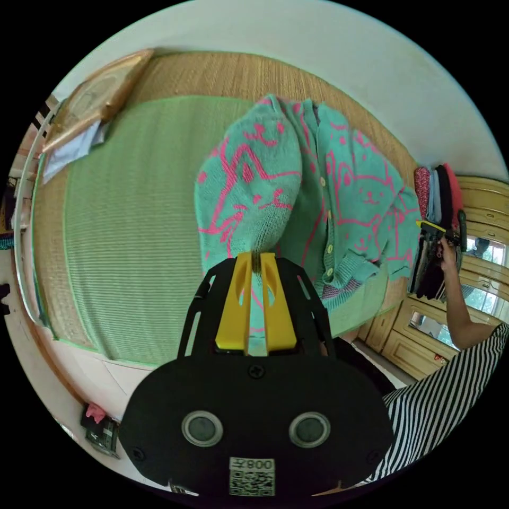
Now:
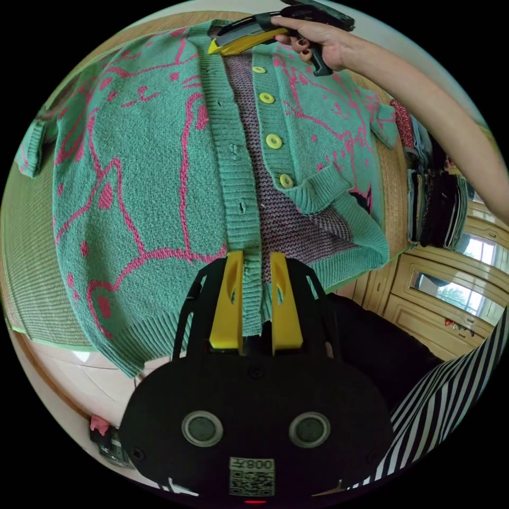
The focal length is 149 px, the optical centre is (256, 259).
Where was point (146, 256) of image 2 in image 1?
hidden
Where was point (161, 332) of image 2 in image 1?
hidden
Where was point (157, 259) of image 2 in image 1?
hidden
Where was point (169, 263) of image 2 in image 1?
hidden
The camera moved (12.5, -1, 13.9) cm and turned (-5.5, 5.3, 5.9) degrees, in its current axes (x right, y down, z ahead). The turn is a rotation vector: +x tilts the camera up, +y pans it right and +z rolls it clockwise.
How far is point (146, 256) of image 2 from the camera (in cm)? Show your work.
In image 1: hidden, so can't triangulate
Depth ≈ 12.2 cm
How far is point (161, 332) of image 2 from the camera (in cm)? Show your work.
In image 1: hidden, so can't triangulate
Depth ≈ 14.0 cm
